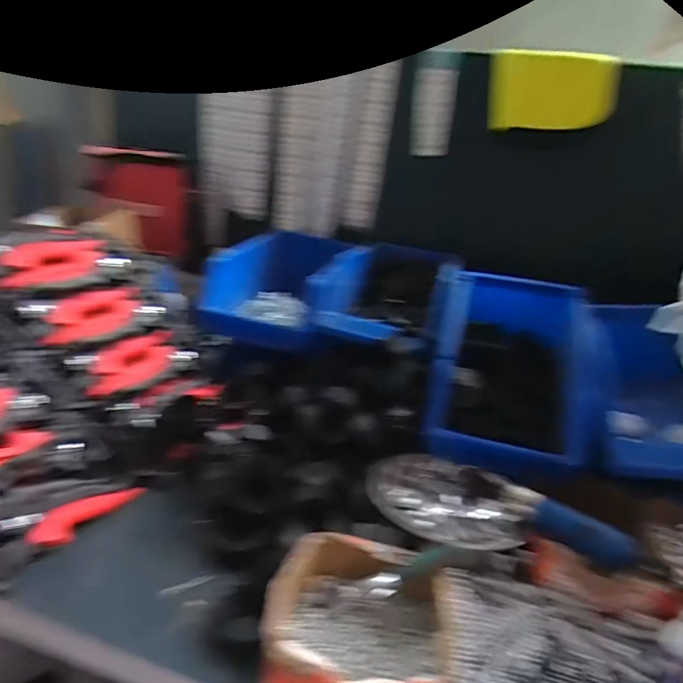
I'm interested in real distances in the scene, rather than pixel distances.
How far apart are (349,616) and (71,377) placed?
0.484m

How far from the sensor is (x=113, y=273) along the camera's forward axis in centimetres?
74.4

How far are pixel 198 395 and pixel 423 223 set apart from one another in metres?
0.624

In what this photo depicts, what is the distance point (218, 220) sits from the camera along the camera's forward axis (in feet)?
4.000

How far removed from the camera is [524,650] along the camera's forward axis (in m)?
0.476

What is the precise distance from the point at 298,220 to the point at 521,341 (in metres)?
0.581

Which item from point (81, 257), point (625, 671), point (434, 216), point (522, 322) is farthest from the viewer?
point (434, 216)

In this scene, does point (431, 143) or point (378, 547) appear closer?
point (378, 547)

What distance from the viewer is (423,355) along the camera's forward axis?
2.240 feet

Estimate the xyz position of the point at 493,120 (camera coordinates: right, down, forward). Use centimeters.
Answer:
(29.1, -42.3, 95.7)

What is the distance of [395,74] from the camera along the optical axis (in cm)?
102.6

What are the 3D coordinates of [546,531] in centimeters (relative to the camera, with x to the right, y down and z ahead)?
(23.1, 21.4, 56.3)

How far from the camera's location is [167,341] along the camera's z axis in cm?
79.3

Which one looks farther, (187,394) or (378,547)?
(187,394)

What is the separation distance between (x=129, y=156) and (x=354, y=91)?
50.1 cm

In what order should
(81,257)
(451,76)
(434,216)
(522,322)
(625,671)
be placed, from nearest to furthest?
1. (625,671)
2. (81,257)
3. (522,322)
4. (451,76)
5. (434,216)

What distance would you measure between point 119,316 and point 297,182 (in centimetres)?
56.0

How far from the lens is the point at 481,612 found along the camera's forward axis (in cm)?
48.7

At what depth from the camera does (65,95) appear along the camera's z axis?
145.3cm

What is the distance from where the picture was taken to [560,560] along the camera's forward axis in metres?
0.549

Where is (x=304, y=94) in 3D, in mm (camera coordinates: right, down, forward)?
(-79, -534, 1082)

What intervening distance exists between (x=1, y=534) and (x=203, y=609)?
217 mm

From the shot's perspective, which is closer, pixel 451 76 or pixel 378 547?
pixel 378 547
